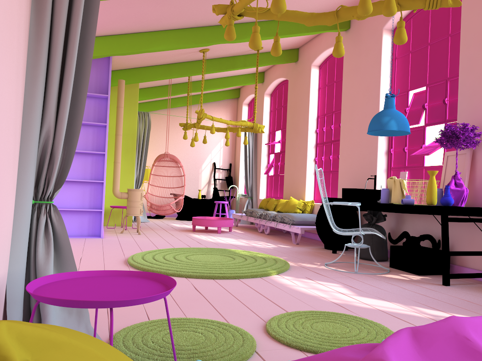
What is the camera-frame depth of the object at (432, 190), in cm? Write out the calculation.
Opposite edges: (433, 170), (431, 205)
Actual size across the line of sight: about 39.0 cm
Apparent size = sqrt((433 - 431)^2 + (205 - 170)^2) = 35 px
Focal length: about 420 px
Distance = focal length * actual size / apparent size = 420 * 39.0 / 35 = 468.0 cm
